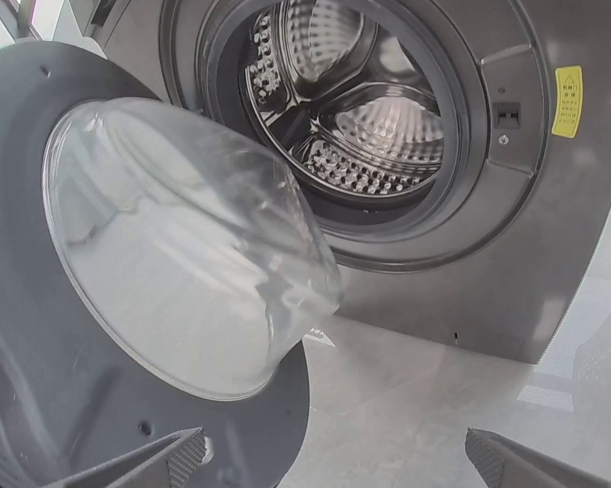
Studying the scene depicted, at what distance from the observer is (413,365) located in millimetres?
517

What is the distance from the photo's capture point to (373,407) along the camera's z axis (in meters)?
0.491

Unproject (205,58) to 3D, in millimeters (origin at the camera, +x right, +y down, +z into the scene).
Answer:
(-116, -216, 294)

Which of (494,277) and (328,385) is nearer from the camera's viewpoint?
(494,277)

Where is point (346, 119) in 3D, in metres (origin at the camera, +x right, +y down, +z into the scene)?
(0.086, -0.278, 0.603)

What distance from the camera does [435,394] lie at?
454mm

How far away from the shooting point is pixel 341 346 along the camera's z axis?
0.630 m

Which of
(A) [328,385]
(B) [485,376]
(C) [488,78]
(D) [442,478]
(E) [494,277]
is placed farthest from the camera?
(A) [328,385]

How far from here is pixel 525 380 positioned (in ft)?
1.275

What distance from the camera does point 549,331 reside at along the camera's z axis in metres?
0.311

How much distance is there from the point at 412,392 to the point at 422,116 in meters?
0.542

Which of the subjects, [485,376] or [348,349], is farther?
[348,349]

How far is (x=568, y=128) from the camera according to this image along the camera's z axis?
0.154 meters

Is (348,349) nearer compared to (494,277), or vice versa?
(494,277)

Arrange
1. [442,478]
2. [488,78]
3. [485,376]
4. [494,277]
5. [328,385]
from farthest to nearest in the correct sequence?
[328,385] → [485,376] → [442,478] → [494,277] → [488,78]

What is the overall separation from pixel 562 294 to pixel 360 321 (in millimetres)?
454

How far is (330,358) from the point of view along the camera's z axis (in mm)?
617

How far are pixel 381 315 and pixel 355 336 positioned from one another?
11.0 centimetres

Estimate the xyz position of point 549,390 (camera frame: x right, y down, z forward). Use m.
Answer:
(0.440, 0.249, 0.353)

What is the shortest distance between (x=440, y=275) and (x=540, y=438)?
35.1 centimetres

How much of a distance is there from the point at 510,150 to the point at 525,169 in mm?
22

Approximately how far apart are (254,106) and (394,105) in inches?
10.85

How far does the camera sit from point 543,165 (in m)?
0.187
